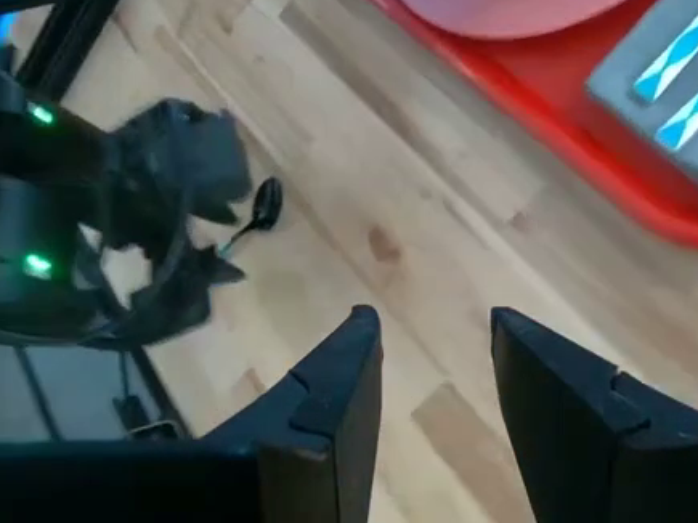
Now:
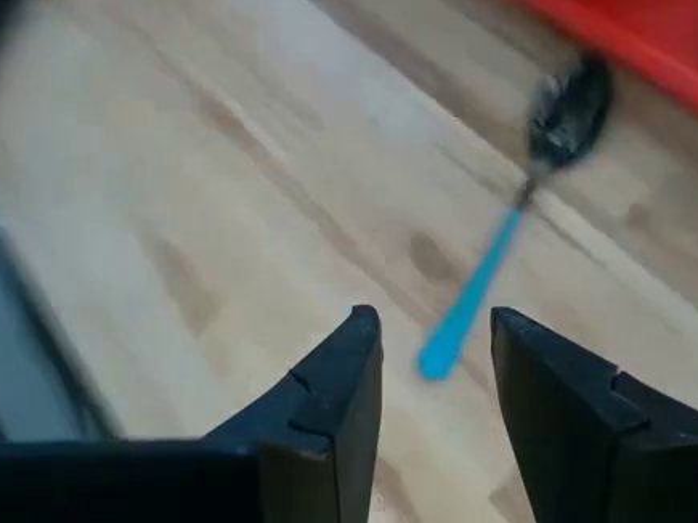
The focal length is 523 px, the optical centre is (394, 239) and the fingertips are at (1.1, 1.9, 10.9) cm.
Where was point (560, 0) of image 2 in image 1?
[472, 65]
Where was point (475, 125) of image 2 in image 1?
[414, 146]
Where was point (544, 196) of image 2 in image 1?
[459, 203]
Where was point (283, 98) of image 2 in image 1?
[287, 121]
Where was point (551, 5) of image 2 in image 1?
[465, 68]
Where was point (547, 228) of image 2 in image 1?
[462, 226]
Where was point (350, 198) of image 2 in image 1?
[329, 197]
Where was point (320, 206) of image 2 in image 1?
[308, 205]
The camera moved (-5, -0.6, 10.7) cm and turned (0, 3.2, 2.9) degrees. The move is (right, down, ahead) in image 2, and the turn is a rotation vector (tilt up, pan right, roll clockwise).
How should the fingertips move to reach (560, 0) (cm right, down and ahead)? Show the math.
In image 1: (472, 65)
Lens distortion: small
With the camera's turn undone = (472, 65) rotated by (0, -3.2, -2.9) degrees = (434, 63)
Shift in x = 434 - 560 = -126 px
Pixels from centre = 434 - 394 = 40 px
Depth = (focal length * move right - pixels from centre * move ahead) / shift = (523 * (-5) - 40 * 10.7) / (-126) = (-2615 - 428) / (-126) = -3043 / (-126) = 24.2 cm
Right of the camera = (x - centre x) * depth / focal length = (560 - 394) * 24.2 / 523 = 7.7 cm
Down from the camera = (y - centre y) * depth / focal length = (0 - 239) * 24.2 / 523 = -11.1 cm
Offset = (right, down, depth) - fingertips = (7.7, -11.1, 24.2) - (1.1, 1.9, 10.9) = (6.6, -13.0, 13.3) cm
Between the fingers? no
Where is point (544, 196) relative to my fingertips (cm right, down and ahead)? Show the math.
In image 1: (459, 203)
Lens distortion: small
With the camera's turn undone = (459, 203) rotated by (0, -3.2, -2.9) degrees = (428, 201)
Shift in x = 428 - 544 = -116 px
Pixels from centre = 428 - 394 = 34 px
Depth = (focal length * move right - pixels from centre * move ahead) / shift = (523 * (-5) - 34 * 10.7) / (-116) = (-2615 - 363.8) / (-116) = -2978.8 / (-116) = 25.7 cm
Right of the camera = (x - centre x) * depth / focal length = (544 - 394) * 25.7 / 523 = 7.4 cm
Down from the camera = (y - centre y) * depth / focal length = (196 - 239) * 25.7 / 523 = -2.1 cm
Offset = (right, down, depth) - fingertips = (7.4, -2.1, 25.7) - (1.1, 1.9, 10.9) = (6.3, -4.0, 14.8) cm
Between the fingers? no
